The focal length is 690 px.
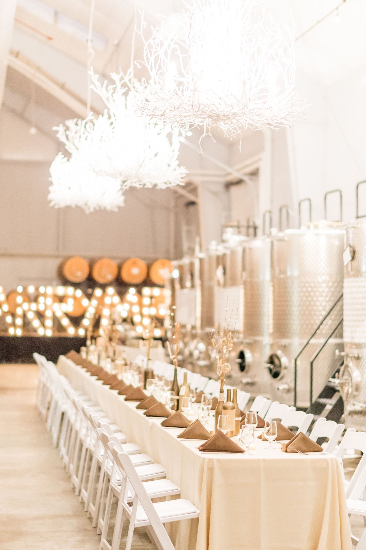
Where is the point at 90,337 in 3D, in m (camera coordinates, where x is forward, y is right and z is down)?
(10.02, -1.34, 0.90)

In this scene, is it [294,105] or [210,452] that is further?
[294,105]

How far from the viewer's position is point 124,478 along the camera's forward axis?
3.75m

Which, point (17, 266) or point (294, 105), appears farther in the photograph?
point (17, 266)

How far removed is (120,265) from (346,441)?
13.8 metres

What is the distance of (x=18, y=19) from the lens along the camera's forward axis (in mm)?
14633

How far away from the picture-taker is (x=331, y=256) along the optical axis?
28.8 ft

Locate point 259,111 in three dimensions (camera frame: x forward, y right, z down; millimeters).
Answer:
(4296, 474, -1012)

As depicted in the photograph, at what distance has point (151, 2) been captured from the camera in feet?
35.8

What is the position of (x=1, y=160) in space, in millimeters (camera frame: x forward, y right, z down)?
(18636, -4854, -3070)

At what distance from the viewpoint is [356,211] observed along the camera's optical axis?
30.6 feet

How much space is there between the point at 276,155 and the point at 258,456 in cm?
893

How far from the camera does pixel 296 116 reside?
482 cm

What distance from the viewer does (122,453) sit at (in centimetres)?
349

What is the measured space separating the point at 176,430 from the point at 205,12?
8.49 feet

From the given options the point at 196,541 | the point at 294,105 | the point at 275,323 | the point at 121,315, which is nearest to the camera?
the point at 196,541

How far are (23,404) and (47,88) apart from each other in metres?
7.81

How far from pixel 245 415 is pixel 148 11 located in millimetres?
8363

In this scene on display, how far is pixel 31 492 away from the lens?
581 centimetres

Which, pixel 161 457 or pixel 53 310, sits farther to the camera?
pixel 53 310

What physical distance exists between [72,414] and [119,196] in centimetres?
344

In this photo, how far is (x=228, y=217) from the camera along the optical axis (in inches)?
615

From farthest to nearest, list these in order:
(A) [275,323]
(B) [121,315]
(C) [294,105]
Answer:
(B) [121,315] → (A) [275,323] → (C) [294,105]
